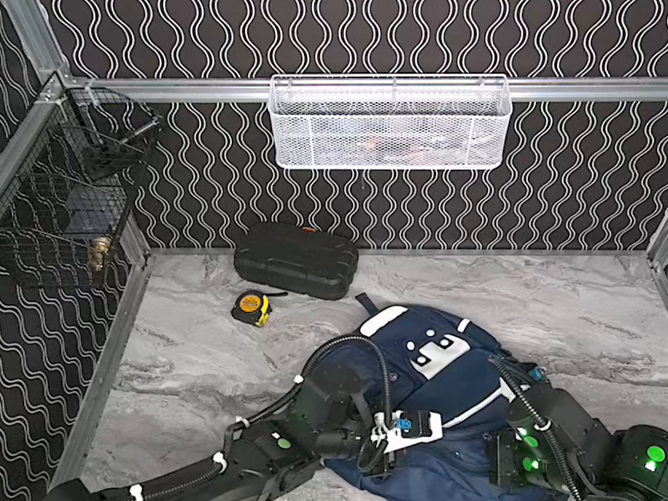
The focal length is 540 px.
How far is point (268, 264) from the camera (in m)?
1.12
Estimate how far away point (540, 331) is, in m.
1.09
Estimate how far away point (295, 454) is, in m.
0.62
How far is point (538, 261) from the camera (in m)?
1.22
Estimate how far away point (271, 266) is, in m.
1.12
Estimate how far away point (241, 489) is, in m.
0.56
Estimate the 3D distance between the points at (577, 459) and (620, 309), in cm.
71.4
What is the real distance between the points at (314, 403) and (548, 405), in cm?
25.6
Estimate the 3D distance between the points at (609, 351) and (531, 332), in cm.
15.1
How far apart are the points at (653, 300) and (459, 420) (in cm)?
62.0
